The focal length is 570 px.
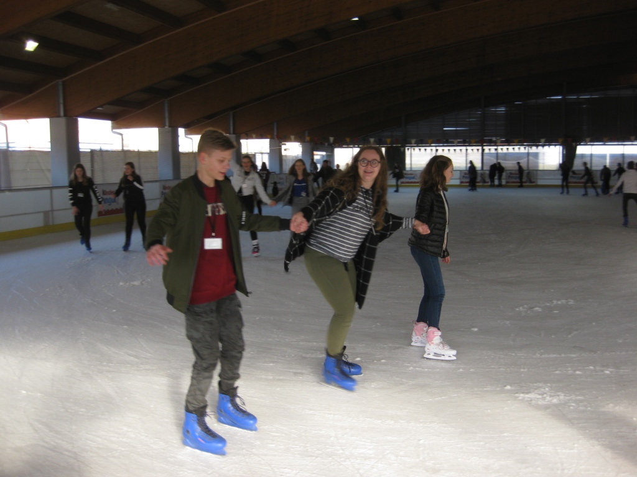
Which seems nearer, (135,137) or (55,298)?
(55,298)

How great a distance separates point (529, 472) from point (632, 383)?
1.47 m

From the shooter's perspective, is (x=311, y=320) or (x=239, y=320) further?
(x=311, y=320)

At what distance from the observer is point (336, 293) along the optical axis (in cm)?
339

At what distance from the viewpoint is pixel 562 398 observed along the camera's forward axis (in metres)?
3.36

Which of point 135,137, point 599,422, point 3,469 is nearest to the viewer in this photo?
point 3,469

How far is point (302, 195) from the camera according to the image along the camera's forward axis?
27.5 feet

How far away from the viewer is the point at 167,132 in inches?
851

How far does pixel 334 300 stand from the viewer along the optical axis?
341cm

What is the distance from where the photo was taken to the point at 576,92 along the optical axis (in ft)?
117

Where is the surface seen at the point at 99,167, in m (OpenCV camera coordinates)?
(-7.03, -2.28, 18.42)

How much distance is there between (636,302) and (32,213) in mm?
11319

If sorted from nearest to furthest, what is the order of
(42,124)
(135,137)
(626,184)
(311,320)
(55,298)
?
(311,320), (55,298), (626,184), (42,124), (135,137)

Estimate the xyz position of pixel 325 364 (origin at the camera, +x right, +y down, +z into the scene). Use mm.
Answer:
(41, 796, 3631)

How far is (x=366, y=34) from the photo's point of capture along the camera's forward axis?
18.9m

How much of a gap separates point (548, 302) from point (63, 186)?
12.9 m

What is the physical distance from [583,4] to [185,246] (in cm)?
1738

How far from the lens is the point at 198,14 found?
14906 millimetres

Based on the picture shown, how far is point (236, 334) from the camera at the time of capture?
288cm

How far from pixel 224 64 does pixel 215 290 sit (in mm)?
19271

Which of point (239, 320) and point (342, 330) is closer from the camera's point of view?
point (239, 320)

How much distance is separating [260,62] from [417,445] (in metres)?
19.3

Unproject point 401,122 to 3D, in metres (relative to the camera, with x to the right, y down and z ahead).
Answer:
(5.69, -7.95, 39.41)
